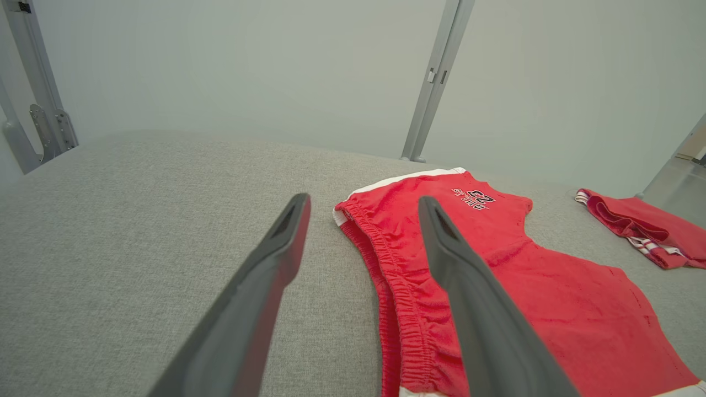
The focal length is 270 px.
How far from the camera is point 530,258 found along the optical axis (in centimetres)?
29.0

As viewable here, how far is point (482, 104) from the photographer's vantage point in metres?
0.75

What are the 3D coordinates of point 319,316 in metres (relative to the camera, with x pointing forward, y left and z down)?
(0.208, 0.026, 0.099)

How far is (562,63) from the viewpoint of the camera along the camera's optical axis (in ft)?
2.31

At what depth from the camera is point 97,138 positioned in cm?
39.1

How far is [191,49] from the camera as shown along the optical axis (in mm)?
629

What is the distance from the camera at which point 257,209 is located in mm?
290

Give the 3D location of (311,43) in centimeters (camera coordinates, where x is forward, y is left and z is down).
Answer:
(63.9, 9.6, -34.9)

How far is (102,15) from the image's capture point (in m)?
0.57

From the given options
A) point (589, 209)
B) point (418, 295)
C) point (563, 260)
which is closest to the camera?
point (418, 295)

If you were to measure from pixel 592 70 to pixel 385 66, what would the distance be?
23.06 inches

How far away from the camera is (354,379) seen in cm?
18.0

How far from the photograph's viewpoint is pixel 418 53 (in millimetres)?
666

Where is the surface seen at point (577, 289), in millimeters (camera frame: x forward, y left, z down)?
(267, -232, 104)

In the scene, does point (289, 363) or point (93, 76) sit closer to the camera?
point (289, 363)

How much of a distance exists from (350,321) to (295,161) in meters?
0.25

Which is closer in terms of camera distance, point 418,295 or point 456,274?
point 456,274

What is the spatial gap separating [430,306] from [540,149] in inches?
34.06

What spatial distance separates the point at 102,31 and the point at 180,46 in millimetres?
179

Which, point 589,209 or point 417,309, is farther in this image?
point 589,209

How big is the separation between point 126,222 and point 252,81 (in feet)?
1.73

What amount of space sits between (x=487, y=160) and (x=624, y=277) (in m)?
0.61

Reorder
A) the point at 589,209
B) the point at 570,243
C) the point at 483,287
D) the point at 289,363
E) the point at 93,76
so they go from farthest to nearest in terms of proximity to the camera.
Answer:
the point at 93,76 > the point at 589,209 > the point at 570,243 > the point at 289,363 > the point at 483,287
